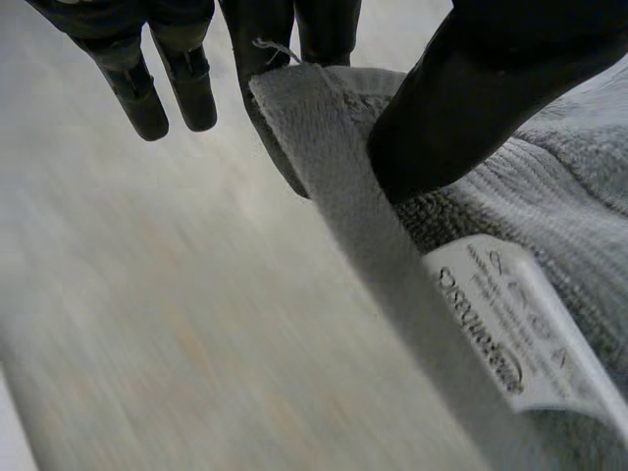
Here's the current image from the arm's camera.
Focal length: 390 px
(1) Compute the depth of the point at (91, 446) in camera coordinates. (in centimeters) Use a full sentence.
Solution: The distance between the lens and the point at (91, 446) is 47.7 cm.
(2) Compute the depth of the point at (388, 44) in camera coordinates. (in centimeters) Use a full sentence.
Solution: From the look of it, the point at (388, 44) is 70.5 cm from the camera.
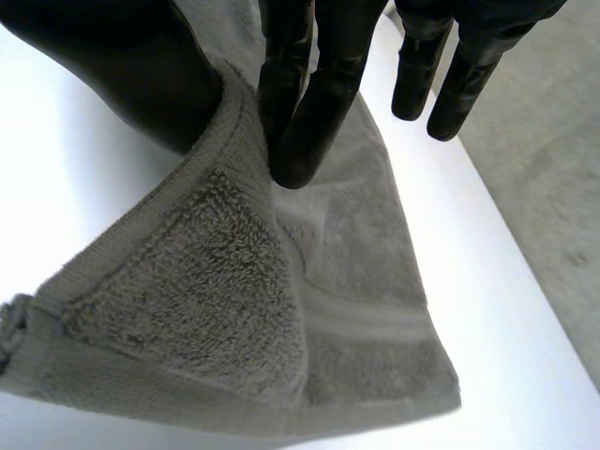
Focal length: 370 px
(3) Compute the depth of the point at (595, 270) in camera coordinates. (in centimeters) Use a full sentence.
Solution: The distance between the lens and the point at (595, 270) is 58.3 cm.
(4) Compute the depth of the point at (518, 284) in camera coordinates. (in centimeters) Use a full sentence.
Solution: From the look of it, the point at (518, 284) is 61.0 cm from the camera.
